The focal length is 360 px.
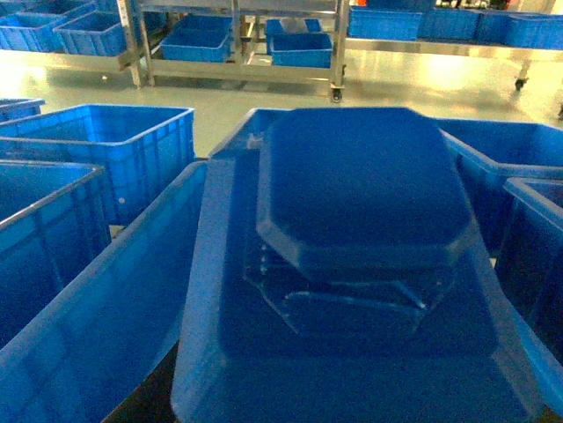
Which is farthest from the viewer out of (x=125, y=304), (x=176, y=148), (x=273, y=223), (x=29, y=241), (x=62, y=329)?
(x=176, y=148)

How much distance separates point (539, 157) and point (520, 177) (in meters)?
0.500

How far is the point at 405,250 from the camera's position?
0.058 meters

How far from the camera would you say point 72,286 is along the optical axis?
0.255 metres

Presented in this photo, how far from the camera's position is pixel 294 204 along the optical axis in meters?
0.061

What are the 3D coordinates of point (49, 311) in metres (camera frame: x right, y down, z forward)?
(-0.156, 0.060, 0.230)

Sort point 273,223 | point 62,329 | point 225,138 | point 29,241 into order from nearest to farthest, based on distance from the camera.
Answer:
point 273,223 < point 62,329 < point 29,241 < point 225,138

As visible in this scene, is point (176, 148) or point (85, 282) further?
point (176, 148)

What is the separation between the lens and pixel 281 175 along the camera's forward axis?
0.216 feet

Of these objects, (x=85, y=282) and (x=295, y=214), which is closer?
(x=295, y=214)

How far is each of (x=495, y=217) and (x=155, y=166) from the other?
25.22 inches

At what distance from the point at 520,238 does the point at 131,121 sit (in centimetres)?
96.0

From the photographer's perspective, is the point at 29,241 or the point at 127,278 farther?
the point at 29,241

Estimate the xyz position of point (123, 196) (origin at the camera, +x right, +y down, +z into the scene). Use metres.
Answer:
(-0.305, -0.042, 0.652)

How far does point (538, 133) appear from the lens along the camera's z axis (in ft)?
3.018

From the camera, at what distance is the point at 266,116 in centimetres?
94.9

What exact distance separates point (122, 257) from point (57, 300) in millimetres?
71

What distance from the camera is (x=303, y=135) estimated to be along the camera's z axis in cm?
7.3

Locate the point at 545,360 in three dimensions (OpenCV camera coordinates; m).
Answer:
(0.158, 0.087, 0.218)

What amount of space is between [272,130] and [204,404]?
54 millimetres

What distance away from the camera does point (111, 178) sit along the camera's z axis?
0.632 metres

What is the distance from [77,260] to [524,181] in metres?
0.622

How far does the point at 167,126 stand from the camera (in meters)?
0.800
